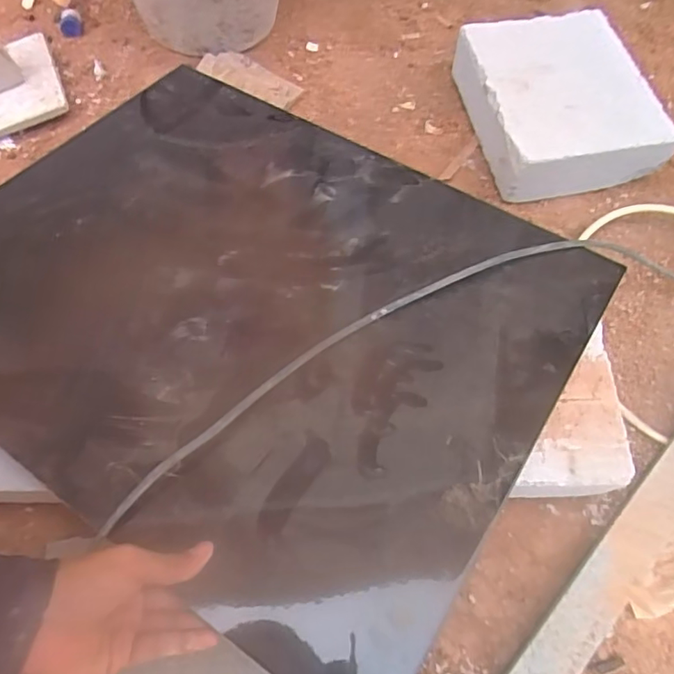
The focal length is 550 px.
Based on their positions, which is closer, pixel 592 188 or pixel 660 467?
pixel 660 467

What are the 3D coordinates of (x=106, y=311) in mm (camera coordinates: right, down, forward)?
(-215, -24, 510)

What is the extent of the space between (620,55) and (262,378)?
0.63 meters

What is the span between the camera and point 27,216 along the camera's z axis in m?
0.58

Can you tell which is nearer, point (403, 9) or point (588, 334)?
point (588, 334)

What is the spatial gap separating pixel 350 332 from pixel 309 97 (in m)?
0.46

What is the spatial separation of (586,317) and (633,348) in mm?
149

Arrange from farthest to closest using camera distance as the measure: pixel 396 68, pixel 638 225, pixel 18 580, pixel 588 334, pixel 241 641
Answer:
pixel 396 68 → pixel 638 225 → pixel 588 334 → pixel 241 641 → pixel 18 580

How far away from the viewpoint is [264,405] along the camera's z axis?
45.4 cm

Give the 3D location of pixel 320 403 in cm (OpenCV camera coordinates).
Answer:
(-1.4, 5.6, 45.7)

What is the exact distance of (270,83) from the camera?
777 mm

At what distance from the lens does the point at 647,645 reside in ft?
1.59

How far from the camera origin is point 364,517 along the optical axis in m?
0.40

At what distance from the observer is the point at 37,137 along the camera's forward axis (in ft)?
2.43

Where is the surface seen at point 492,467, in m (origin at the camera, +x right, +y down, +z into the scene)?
(0.123, 0.104, 0.432)

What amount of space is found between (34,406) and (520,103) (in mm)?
621

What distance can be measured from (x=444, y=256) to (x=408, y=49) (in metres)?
0.47

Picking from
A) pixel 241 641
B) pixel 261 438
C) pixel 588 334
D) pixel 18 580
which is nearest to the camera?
pixel 18 580

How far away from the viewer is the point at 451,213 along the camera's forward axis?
57.4 cm

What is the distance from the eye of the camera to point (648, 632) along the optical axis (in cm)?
48.8

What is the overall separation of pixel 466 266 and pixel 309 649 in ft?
1.16

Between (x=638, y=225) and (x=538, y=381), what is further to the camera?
(x=638, y=225)

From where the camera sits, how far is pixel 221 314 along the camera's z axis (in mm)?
507
